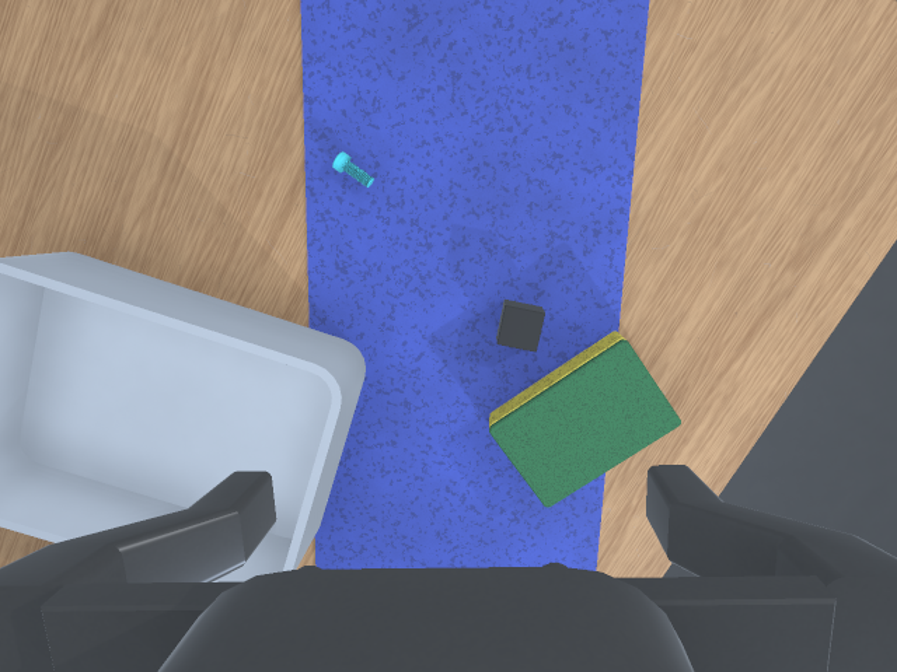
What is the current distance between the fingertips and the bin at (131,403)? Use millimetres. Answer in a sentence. From the end effector fingertips to the bin at (131,403) it is 375 millimetres.
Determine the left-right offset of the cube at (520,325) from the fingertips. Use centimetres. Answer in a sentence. In the left-right direction, the cube at (520,325) is displaced from the claw by 2.4 centimetres right.
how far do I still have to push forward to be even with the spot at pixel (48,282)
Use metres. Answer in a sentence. To be level with the spot at pixel (48,282), the gripper must still advance 0.202 metres.
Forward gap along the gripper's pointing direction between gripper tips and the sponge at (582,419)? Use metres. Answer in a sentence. To be level with the sponge at (582,419), the gripper must still advance 0.238 metres.
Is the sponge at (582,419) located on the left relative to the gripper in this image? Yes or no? no
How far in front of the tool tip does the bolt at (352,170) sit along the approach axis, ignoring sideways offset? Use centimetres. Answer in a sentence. The forward distance from the fingertips along the gripper's axis to the bolt at (352,170) is 25.9 centimetres.
